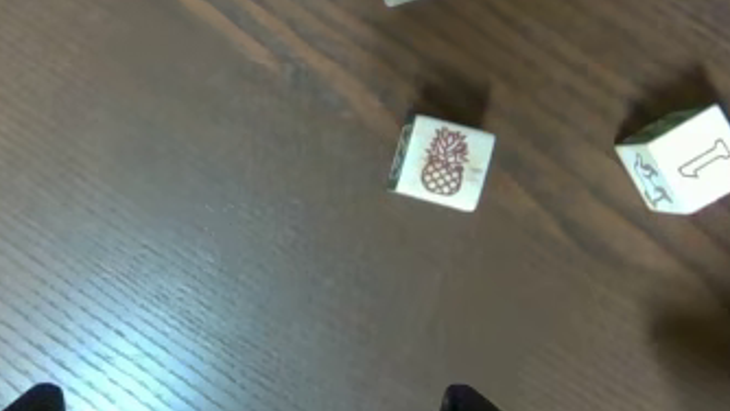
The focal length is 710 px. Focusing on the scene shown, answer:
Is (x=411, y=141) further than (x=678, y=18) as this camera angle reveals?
No

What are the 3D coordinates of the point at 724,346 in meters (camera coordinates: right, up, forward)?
(0.142, -0.056, 0.316)

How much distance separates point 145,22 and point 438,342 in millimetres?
180

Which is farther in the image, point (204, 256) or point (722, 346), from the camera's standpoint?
point (722, 346)

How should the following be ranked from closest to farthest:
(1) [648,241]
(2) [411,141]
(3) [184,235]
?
(2) [411,141], (3) [184,235], (1) [648,241]

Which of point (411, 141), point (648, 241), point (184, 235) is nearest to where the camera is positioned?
point (411, 141)

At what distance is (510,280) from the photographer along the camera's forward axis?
30.5 centimetres

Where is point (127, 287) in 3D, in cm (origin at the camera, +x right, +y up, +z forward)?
(-10.0, -3.5, 28.8)

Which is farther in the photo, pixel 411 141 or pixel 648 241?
pixel 648 241

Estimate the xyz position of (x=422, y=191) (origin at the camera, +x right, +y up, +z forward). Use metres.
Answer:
(0.020, 0.005, 0.269)

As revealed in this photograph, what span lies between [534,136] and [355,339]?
111 millimetres

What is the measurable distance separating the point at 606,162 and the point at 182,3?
0.185 metres

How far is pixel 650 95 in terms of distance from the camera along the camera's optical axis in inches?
12.11

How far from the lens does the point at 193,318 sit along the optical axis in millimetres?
292

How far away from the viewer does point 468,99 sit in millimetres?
300

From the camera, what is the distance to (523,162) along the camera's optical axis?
30.3cm

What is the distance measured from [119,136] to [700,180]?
22.3 centimetres

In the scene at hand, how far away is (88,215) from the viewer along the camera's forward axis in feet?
0.935

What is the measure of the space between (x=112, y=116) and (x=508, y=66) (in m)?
0.164

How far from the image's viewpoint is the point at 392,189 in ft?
0.925

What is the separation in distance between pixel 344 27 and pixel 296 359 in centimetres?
13.9

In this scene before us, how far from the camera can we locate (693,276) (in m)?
0.313

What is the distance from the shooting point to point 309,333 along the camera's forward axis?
0.298 meters
